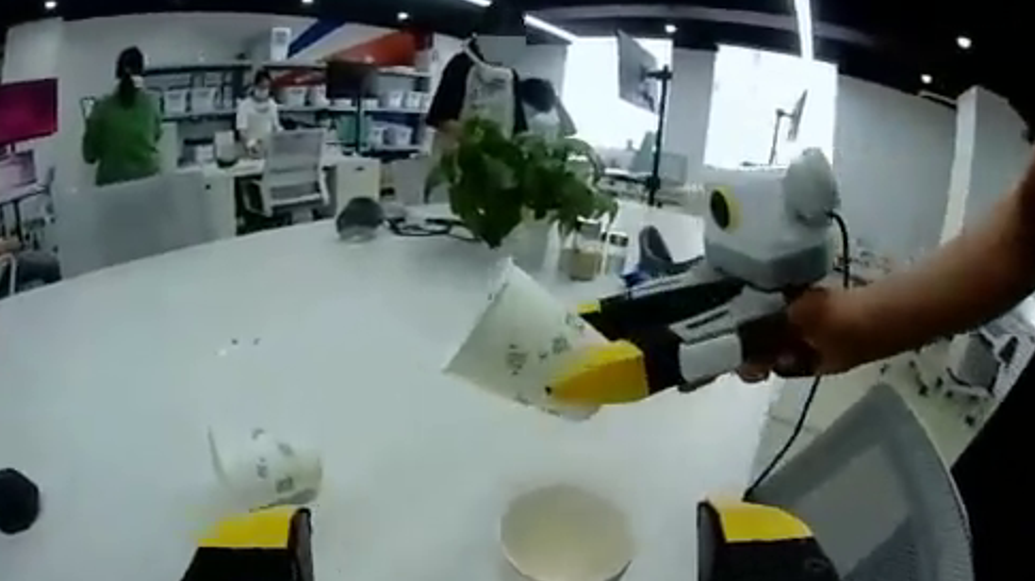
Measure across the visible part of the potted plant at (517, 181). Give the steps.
Actual size ~ 28.3 cm
Edge pixels: (463, 222), (574, 140)
Apparent size = sqrt((574 - 463)**2 + (222 - 140)**2) = 138 px
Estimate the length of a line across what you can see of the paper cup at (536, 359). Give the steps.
Actual size ~ 5.5 cm
Edge pixels: (513, 401), (565, 309)
Apparent size = sqrt((565 - 513)**2 + (401 - 309)**2) = 106 px
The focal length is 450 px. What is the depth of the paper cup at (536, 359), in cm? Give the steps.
Distance from the camera = focal length * actual size / apparent size = 450 * 5.5 / 106 = 23.3 cm
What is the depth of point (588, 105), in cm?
567.8
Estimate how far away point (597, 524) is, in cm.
21.8
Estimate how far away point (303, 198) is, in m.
2.867
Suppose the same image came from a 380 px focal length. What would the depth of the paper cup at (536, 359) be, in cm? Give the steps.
Distance from the camera = focal length * actual size / apparent size = 380 * 5.5 / 106 = 19.7 cm
